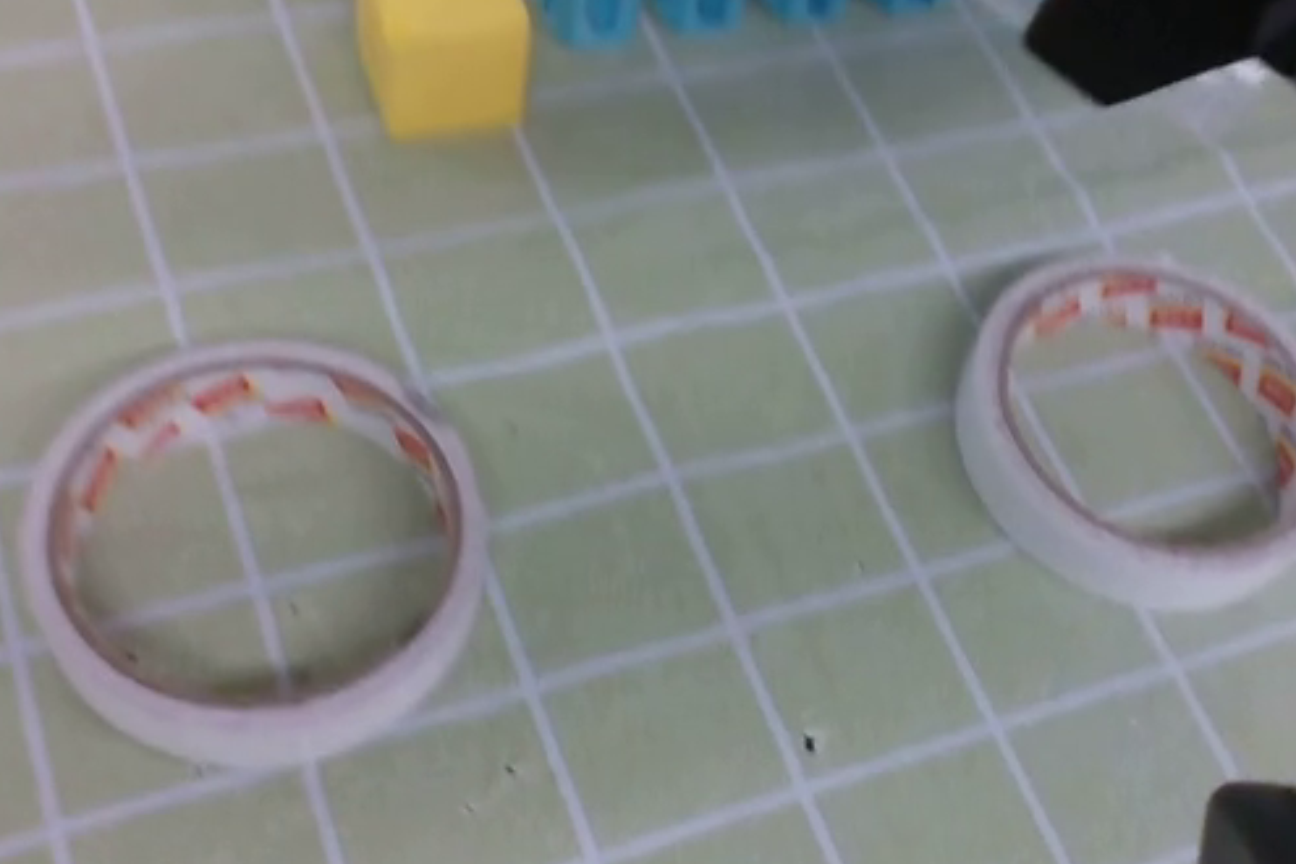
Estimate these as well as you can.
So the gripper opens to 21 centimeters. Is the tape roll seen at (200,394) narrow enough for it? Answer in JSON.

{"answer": true}

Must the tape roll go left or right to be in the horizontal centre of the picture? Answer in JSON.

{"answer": "right"}

